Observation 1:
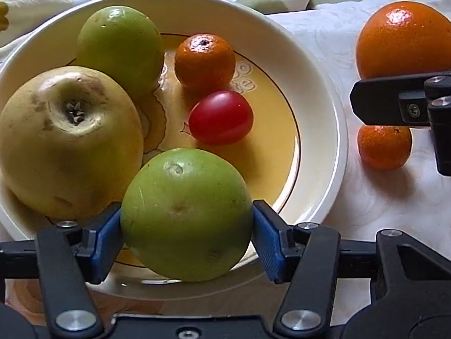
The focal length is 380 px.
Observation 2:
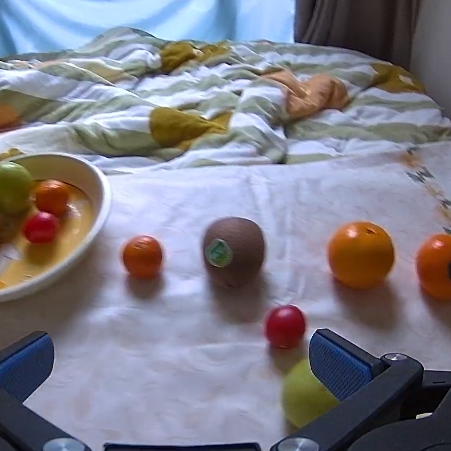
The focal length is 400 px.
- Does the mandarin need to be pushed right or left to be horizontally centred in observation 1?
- Left.
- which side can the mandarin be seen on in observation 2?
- Left.
